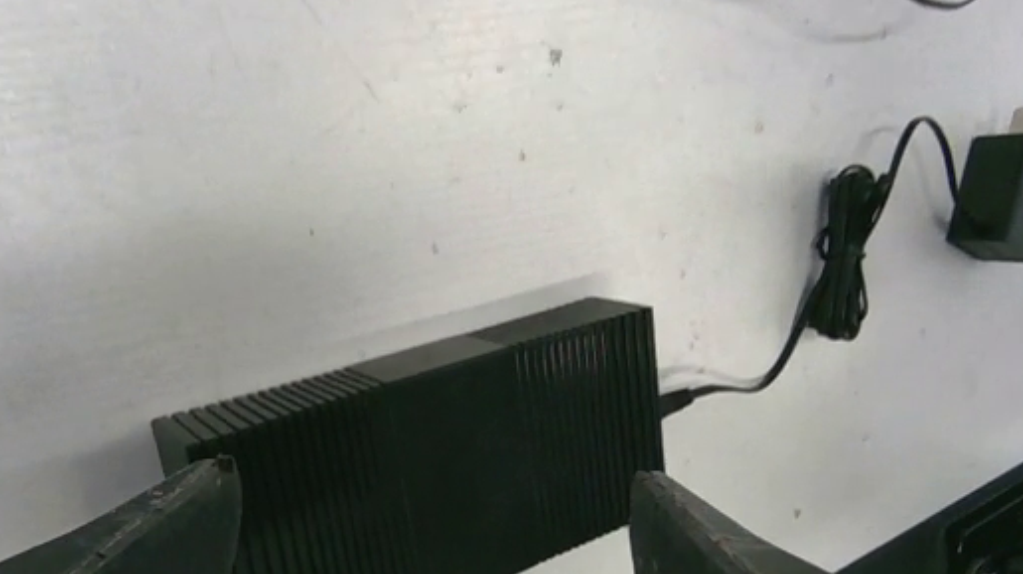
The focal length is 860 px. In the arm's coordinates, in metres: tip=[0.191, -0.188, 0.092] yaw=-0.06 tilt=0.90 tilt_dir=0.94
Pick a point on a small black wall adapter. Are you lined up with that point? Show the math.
Small black wall adapter: pixel (1012, 171)
Where the gripper would land if it went straight down: (295, 423)
Gap right in the image ≈ 0.329 m
Gap up in the image ≈ 0.072 m
Image right, in the arm's axes = (cos(yaw), sin(yaw)) = (cos(-0.06), sin(-0.06)) = (0.998, -0.060)
Image up, in the arm's axes = (-sin(yaw), cos(yaw)) = (0.060, 0.998)
Move = gap right · image right + gap up · image up = 0.329 · (0.998, -0.060) + 0.072 · (0.060, 0.998) = (0.333, 0.052) m
New position = tip + move = (0.191, -0.188) + (0.333, 0.052) = (0.524, -0.136) m
Distance to move = √(0.333² + 0.052²) = 0.337 m
Lined up (within 0.02 m)? 0.337 ≥ 0.02, so no
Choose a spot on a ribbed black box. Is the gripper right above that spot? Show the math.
Ribbed black box: pixel (438, 463)
Where the gripper would land if it went straight down: (295, 423)
Gap right in the image ≈ 0.038 m
Gap up in the image ≈ -0.015 m
Image right, in the arm's axes = (cos(yaw), sin(yaw)) = (cos(-0.06), sin(-0.06)) = (0.998, -0.060)
Image up, in the arm's axes = (-sin(yaw), cos(yaw)) = (0.060, 0.998)
Move = gap right · image right + gap up · image up = 0.038 · (0.998, -0.060) + (-0.015) · (0.060, 0.998) = (0.037, -0.017) m
New position = tip + move = (0.191, -0.188) + (0.037, -0.017) = (0.228, -0.205) m
Distance to move = √(0.037² + (-0.017)²) = 0.041 m
Lined up (within 0.02 m)? 0.041 ≥ 0.02, so no
